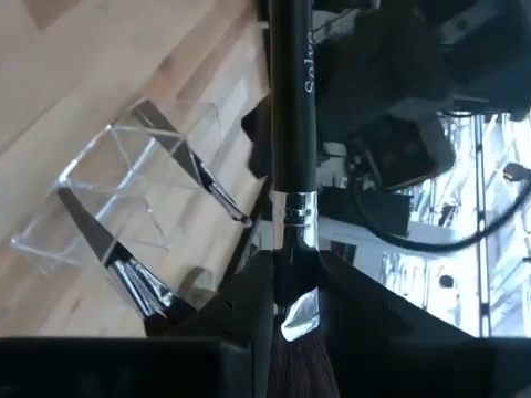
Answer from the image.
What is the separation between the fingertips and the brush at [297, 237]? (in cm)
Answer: About 1.3 cm
